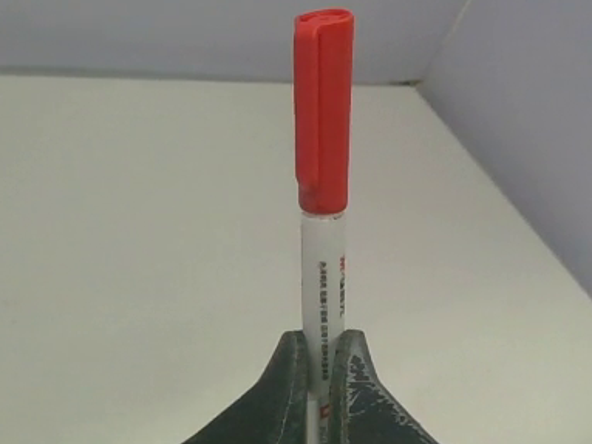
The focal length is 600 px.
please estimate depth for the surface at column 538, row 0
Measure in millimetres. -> Approx. 720 mm
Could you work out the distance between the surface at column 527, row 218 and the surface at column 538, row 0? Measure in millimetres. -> Approx. 271 mm
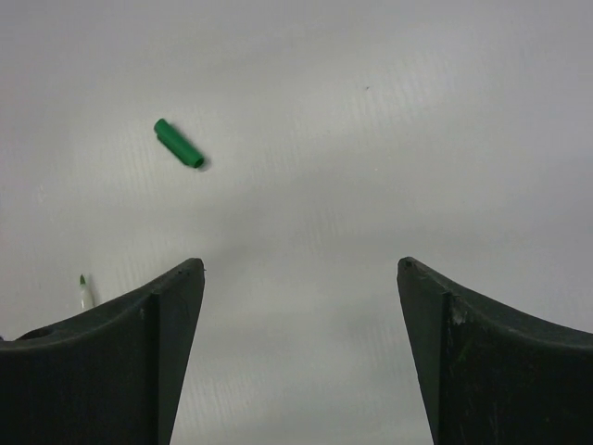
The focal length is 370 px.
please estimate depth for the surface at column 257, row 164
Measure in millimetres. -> Approx. 251 mm
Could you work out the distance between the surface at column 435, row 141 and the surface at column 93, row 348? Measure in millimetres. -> Approx. 219 mm
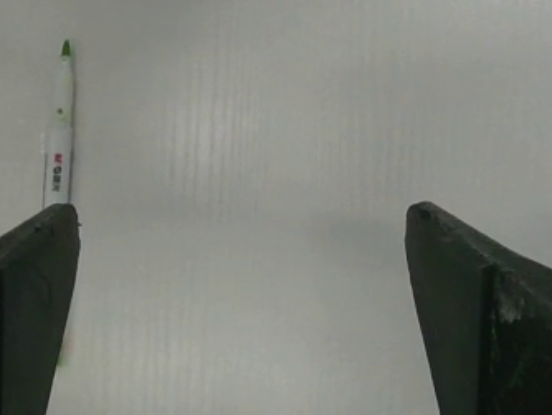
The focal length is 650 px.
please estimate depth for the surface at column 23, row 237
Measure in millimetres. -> Approx. 118 mm
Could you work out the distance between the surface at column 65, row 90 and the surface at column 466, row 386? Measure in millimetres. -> Approx. 202 mm
